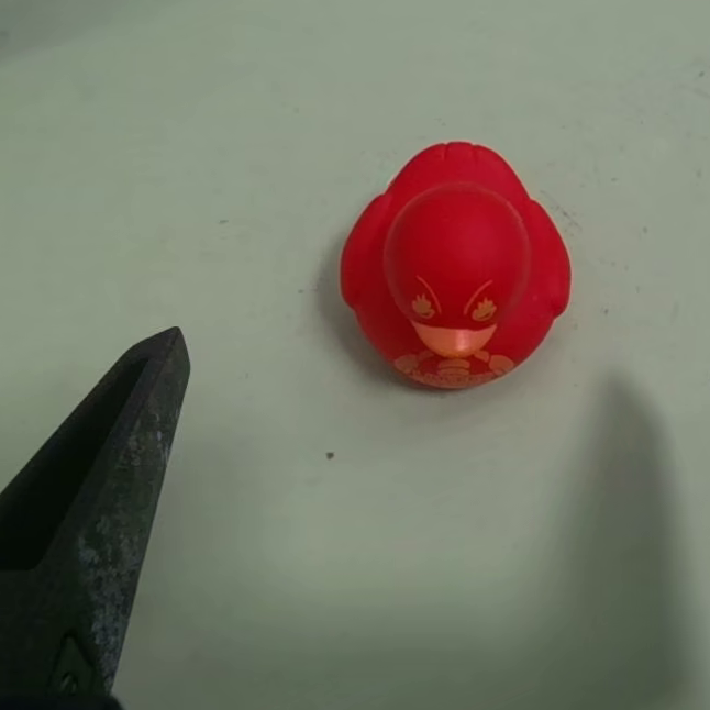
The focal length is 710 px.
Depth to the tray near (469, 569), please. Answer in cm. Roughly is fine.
14
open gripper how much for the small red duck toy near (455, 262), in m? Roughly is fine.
0.04
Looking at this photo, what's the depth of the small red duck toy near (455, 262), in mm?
117
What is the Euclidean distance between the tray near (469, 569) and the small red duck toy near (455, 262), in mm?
60
